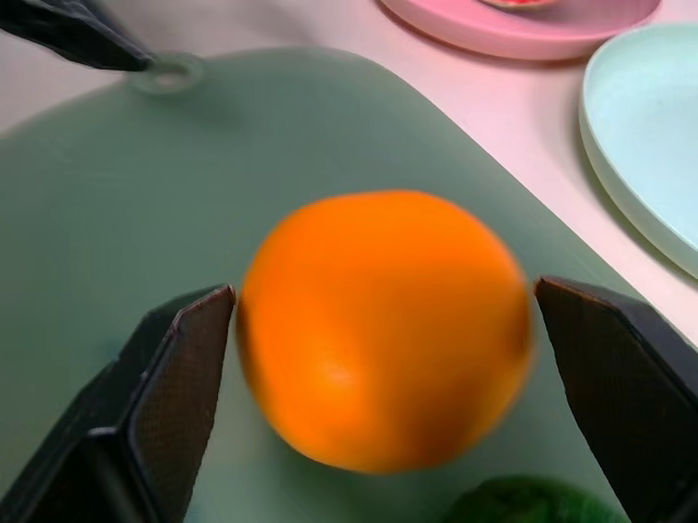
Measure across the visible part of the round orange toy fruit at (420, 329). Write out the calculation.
Real size ≈ 6.3 cm
Opposite edges: (238, 344), (531, 320)
Size in the image = sqrt((531 - 238)^2 + (344 - 320)^2) = 294 px
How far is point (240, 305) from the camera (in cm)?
9.6
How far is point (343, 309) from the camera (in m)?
0.088
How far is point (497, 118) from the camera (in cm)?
22.4
